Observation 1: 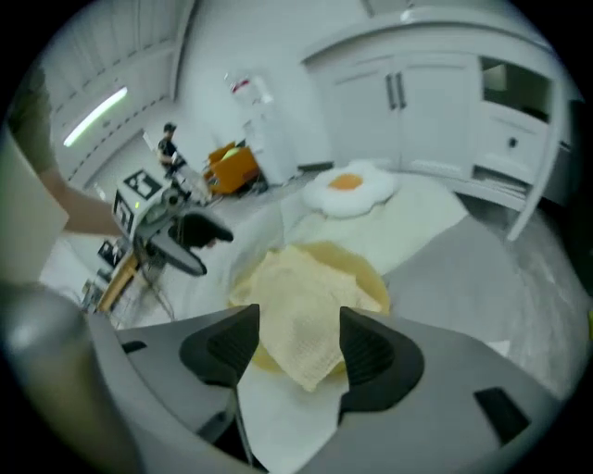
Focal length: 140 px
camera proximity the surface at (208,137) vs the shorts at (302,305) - the shorts at (302,305)
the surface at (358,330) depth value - 6.5 centimetres
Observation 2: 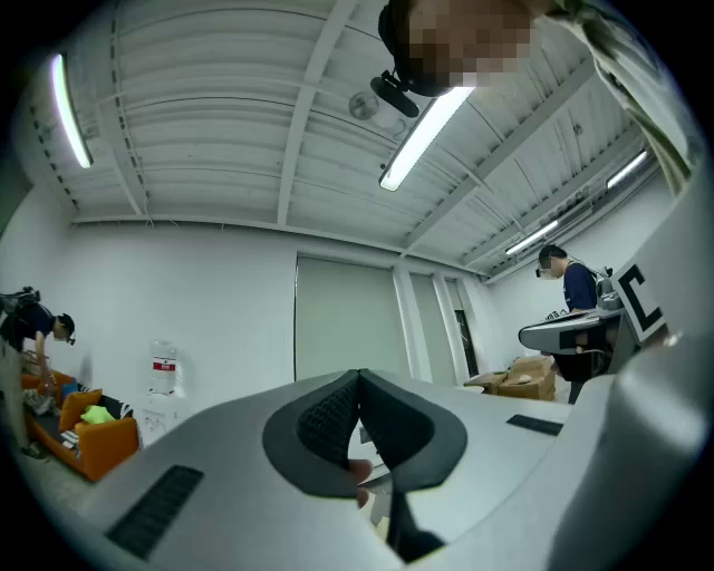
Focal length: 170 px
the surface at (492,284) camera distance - 393.0 centimetres
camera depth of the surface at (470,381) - 203.1 centimetres
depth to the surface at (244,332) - 142.3 centimetres
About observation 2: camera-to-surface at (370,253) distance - 250.8 centimetres
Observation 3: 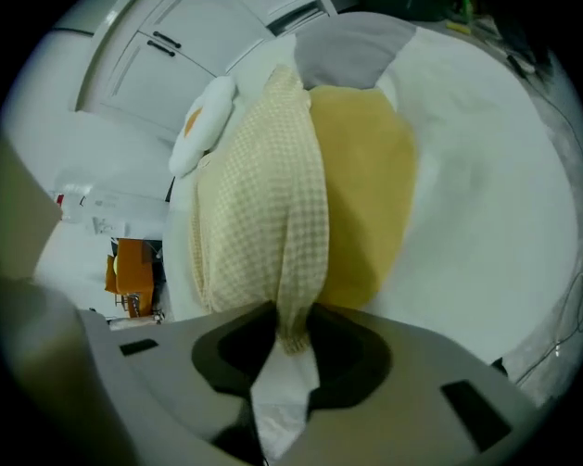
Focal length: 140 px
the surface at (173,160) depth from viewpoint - 32.8 centimetres
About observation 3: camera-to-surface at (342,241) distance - 10.8 centimetres
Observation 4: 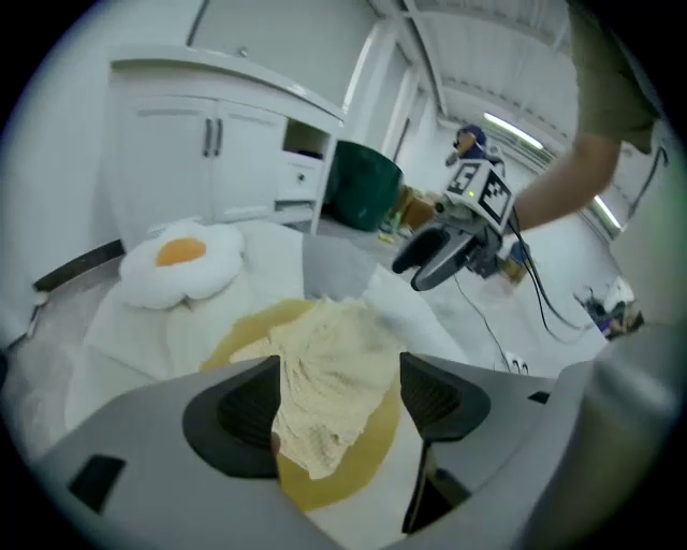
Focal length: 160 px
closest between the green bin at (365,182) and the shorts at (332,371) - the shorts
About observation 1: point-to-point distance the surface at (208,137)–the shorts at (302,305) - 367.3 centimetres
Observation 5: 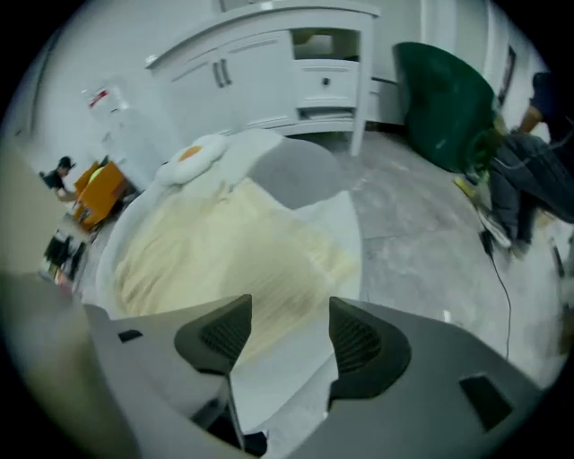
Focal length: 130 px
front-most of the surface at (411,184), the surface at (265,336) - the surface at (265,336)
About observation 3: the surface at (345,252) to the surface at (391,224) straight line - 4.2 centimetres
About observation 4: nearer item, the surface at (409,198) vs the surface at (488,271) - the surface at (488,271)
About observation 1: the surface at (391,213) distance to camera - 35.3 centimetres
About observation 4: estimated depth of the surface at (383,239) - 153.7 centimetres
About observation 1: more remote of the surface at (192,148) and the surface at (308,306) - the surface at (192,148)
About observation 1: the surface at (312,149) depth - 122.8 centimetres
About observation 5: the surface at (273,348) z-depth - 11.9 centimetres
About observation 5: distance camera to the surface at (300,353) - 11.8 centimetres
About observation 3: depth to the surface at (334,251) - 11.0 centimetres
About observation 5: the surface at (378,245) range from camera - 41.7 centimetres
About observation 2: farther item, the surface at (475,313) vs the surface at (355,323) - the surface at (475,313)
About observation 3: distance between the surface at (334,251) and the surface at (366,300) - 4.8 centimetres
